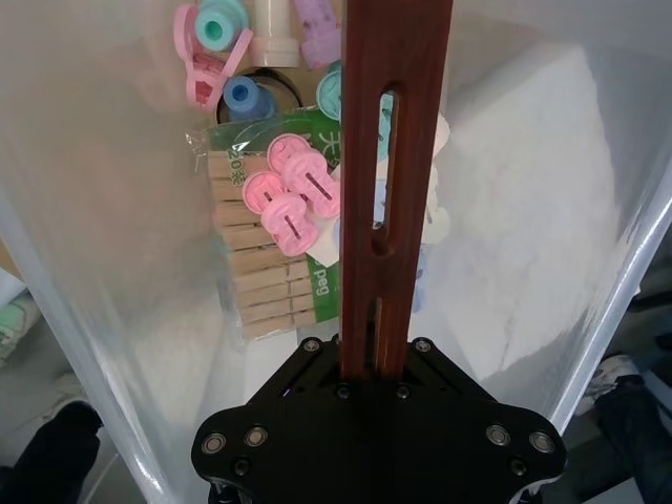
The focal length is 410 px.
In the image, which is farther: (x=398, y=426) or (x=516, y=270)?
(x=516, y=270)

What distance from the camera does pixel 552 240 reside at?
1.317 feet

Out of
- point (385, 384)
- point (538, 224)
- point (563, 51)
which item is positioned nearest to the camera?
point (385, 384)

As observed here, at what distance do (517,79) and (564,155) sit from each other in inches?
3.20

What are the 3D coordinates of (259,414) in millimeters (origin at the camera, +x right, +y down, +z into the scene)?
(-21, 45, 115)

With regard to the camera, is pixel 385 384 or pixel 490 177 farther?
pixel 490 177

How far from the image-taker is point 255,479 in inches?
3.84

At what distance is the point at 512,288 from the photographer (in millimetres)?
439

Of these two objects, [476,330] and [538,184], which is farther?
[476,330]

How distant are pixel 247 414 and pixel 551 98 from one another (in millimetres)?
327

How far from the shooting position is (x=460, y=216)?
384mm

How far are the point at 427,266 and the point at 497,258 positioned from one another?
7.3cm

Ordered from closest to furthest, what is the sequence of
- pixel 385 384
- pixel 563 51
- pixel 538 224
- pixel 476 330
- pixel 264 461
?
pixel 264 461, pixel 385 384, pixel 563 51, pixel 538 224, pixel 476 330

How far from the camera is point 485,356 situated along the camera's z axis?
0.505 m

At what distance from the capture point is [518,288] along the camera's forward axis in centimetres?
43.9

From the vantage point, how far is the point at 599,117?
1.088 ft

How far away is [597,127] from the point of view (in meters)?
0.337

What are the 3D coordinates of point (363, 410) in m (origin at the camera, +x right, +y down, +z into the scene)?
(0.008, 0.044, 0.116)

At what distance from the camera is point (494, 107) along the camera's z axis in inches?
12.75

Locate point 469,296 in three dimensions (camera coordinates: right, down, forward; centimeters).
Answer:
(14.4, 4.7, 43.7)

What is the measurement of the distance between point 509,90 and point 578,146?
8.3cm

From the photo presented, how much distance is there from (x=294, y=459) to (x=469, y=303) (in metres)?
0.374

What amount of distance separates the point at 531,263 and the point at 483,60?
0.204 m
